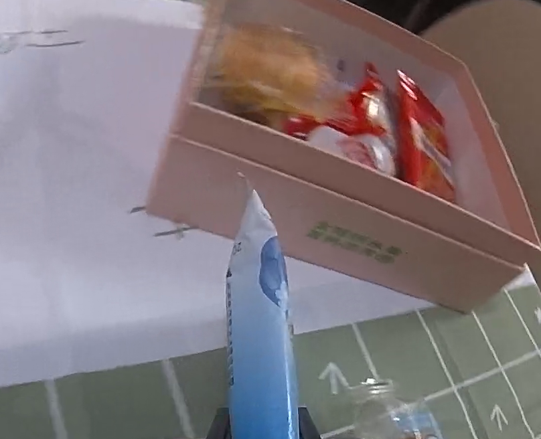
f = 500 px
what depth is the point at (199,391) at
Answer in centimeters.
Approximately 18.9 cm.

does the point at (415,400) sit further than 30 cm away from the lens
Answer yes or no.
No

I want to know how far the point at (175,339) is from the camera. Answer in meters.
The camera is 0.200 m from the point at (175,339).

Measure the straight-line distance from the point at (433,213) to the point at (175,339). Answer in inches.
Approximately 5.1 in.

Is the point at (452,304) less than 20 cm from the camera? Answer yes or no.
No

